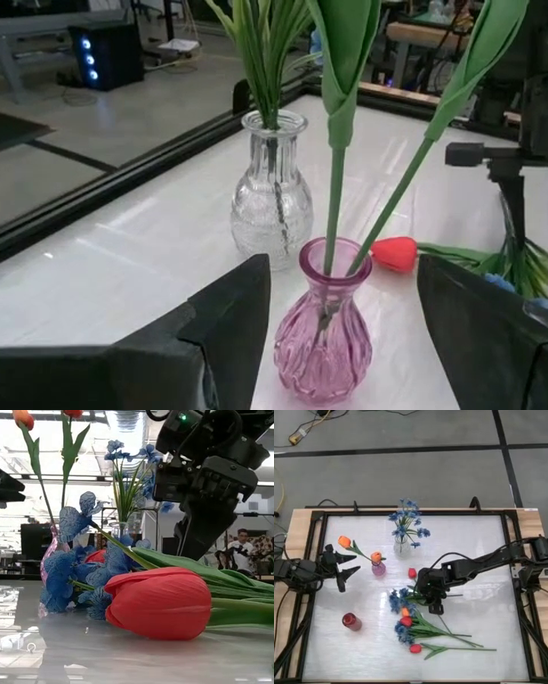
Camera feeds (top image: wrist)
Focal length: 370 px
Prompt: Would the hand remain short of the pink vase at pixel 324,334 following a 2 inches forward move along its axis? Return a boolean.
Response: True

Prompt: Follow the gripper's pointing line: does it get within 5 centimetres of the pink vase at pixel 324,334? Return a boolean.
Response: False

